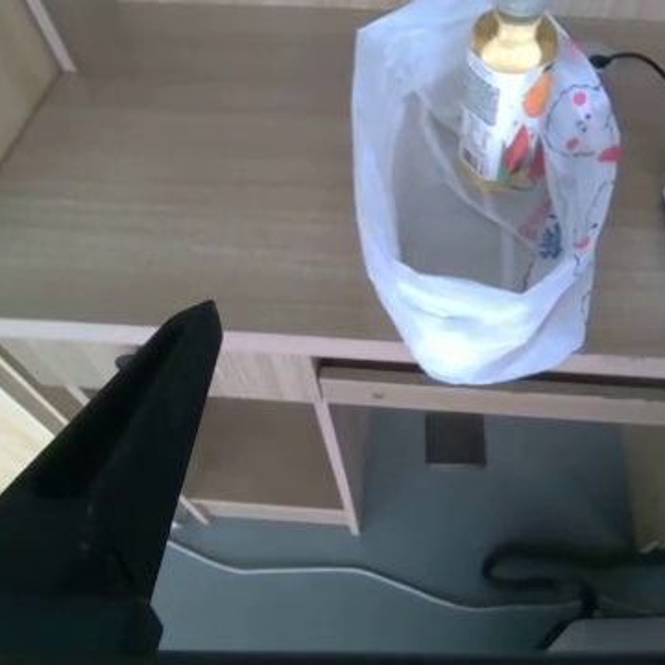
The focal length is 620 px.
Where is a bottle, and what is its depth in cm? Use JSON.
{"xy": [512, 37], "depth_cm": 45.2}
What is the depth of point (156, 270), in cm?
51.4
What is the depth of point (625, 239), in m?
0.536
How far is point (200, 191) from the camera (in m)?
0.567
